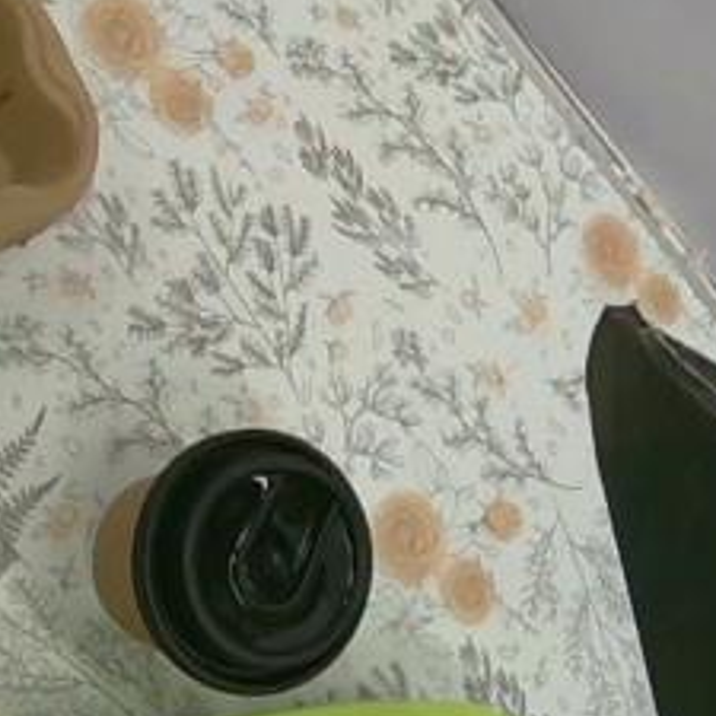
I'd like to know the width of the takeout coffee.
(A) 0.08 m
(B) 0.05 m

(A) 0.08 m

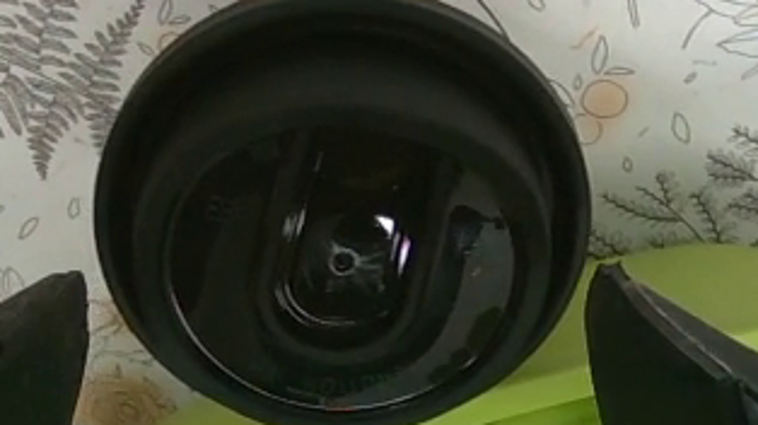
I'd like to know the width of the coffee.
(A) 0.08 m
(B) 0.05 m
(C) 0.03 m

(A) 0.08 m

